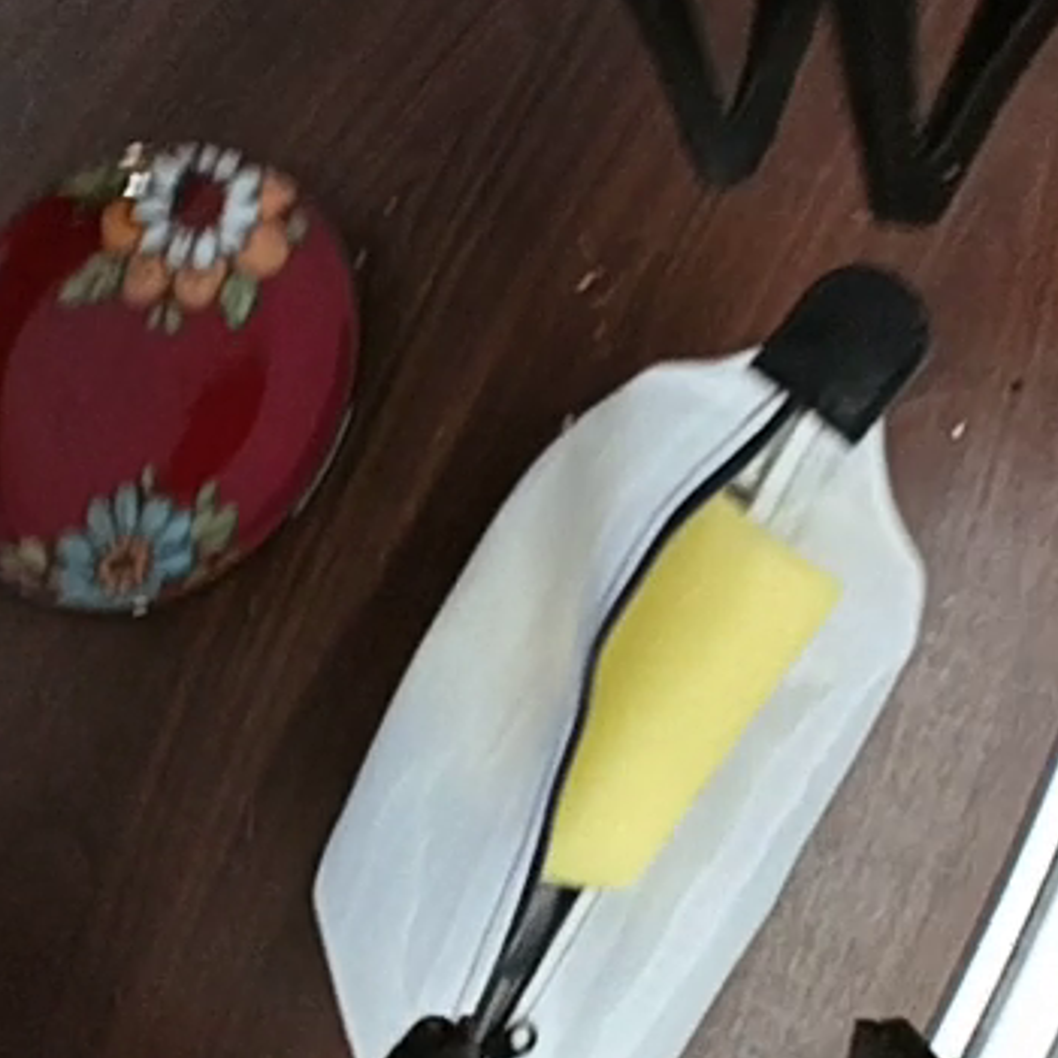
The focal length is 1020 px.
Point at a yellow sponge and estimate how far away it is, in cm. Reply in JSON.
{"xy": [730, 603], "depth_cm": 20.3}
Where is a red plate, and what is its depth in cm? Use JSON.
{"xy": [146, 352], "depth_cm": 30.0}
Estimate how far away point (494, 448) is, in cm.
31.0
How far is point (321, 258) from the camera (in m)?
0.301
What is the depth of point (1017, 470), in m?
0.324
